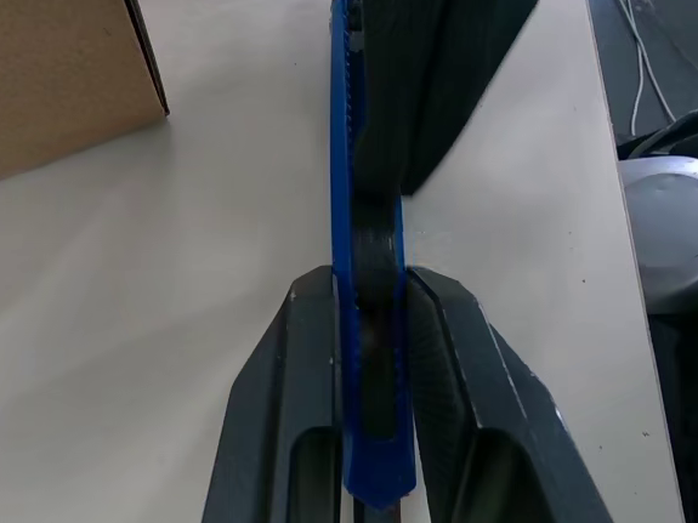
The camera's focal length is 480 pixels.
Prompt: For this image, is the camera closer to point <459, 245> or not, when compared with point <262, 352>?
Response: no

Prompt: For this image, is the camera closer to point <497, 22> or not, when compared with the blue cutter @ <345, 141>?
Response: yes

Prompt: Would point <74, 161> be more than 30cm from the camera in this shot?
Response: no

